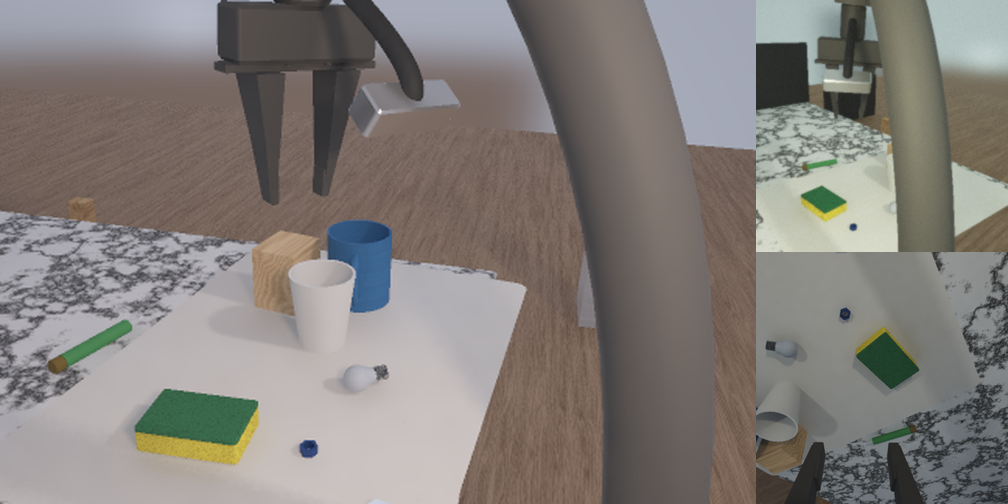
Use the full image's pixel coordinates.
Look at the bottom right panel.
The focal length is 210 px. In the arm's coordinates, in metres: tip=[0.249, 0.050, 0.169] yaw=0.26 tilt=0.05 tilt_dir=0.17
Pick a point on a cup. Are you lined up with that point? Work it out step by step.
Cup: at (777, 422)
Where the gripper would land: (852, 310)
Offset right in the image ≈ -0.148 m
Offset up in the image ≈ -0.198 m
Image right, in the arm's axes = (cos(yaw), sin(yaw)) = (cos(0.26), sin(0.26)) = (0.966, 0.257)
Image up, in the arm's axes = (-sin(yaw), cos(yaw)) = (-0.257, 0.966)
Move = offset right × image right + offset up × image up = -0.148 × (0.966, 0.257) + (-0.198) × (-0.257, 0.966) = (-0.092, -0.229) m
Goal = tip + move = (0.249, 0.050) + (-0.092, -0.229) = (0.157, -0.179) m
Distance to move = √((-0.092)² + (-0.229)²) = 0.247 m
Lined up (within 0.02 m)? 0.247 ≥ 0.02, so no
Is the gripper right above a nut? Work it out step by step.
Nut: at (842, 316)
Where the gripper would land: (852, 310)
Offset right in the image ≈ -0.015 m
Offset up in the image ≈ -0.009 m
Image right, in the arm's axes = (cos(yaw), sin(yaw)) = (cos(0.26), sin(0.26)) = (0.966, 0.257)
Image up, in the arm's axes = (-sin(yaw), cos(yaw)) = (-0.257, 0.966)
Move = offset right × image right + offset up × image up = -0.015 × (0.966, 0.257) + (-0.009) × (-0.257, 0.966) = (-0.012, -0.013) m
Goal = tip + move = (0.249, 0.050) + (-0.012, -0.013) = (0.237, 0.037) m
Distance to move = √((-0.012)² + (-0.013)²) = 0.018 m
Lined up (within 0.02 m)? 0.018 < 0.02, so yes
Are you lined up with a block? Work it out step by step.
Block: at (782, 452)
Where the gripper would land: (852, 310)
Offset right in the image ≈ -0.145 m
Offset up in the image ≈ -0.255 m
Image right, in the arm's axes = (cos(yaw), sin(yaw)) = (cos(0.26), sin(0.26)) = (0.966, 0.257)
Image up, in the arm's axes = (-sin(yaw), cos(yaw)) = (-0.257, 0.966)
Move = offset right × image right + offset up × image up = -0.145 × (0.966, 0.257) + (-0.255) × (-0.257, 0.966) = (-0.075, -0.284) m
Goal = tip + move = (0.249, 0.050) + (-0.075, -0.284) = (0.174, -0.234) m
Distance to move = √((-0.075)² + (-0.284)²) = 0.294 m
Lined up (within 0.02 m)? 0.294 ≥ 0.02, so no
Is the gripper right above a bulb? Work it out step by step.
Bulb: at (783, 347)
Where the gripper would land: (852, 310)
Offset right in the image ≈ -0.115 m
Offset up in the image ≈ -0.052 m
Image right, in the arm's axes = (cos(yaw), sin(yaw)) = (cos(0.26), sin(0.26)) = (0.966, 0.257)
Image up, in the arm's axes = (-sin(yaw), cos(yaw)) = (-0.257, 0.966)
Move = offset right × image right + offset up × image up = -0.115 × (0.966, 0.257) + (-0.052) × (-0.257, 0.966) = (-0.098, -0.080) m
Goal = tip + move = (0.249, 0.050) + (-0.098, -0.080) = (0.151, -0.030) m
Distance to move = √((-0.098)² + (-0.080)²) = 0.127 m
Lined up (within 0.02 m)? 0.127 ≥ 0.02, so no
